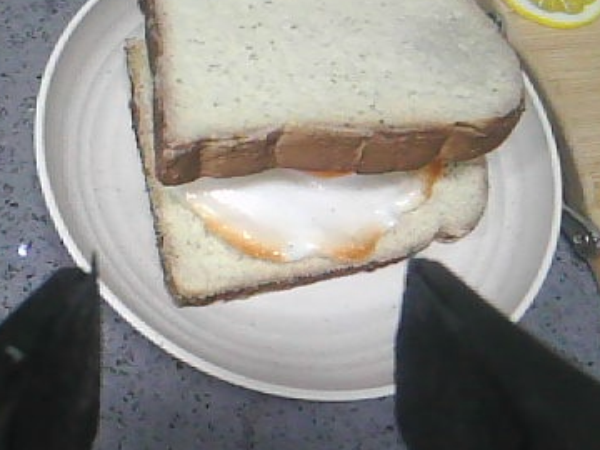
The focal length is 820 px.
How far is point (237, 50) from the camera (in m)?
0.294
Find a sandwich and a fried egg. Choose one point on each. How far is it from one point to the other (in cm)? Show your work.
Sandwich: at (320, 112), depth ~ 27.3 cm
Fried egg: at (280, 215), depth ~ 28.7 cm
Gap in the image plane ~ 3.8 cm
Depth gap = 28.7 - 27.3 = 1.4 cm
Distance = sqrt(gap in the image plane**2 + depth gap**2) = sqrt(3.8**2 + 1.4**2) = 4.0 cm
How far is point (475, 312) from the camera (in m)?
0.099
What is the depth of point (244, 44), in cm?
29.6
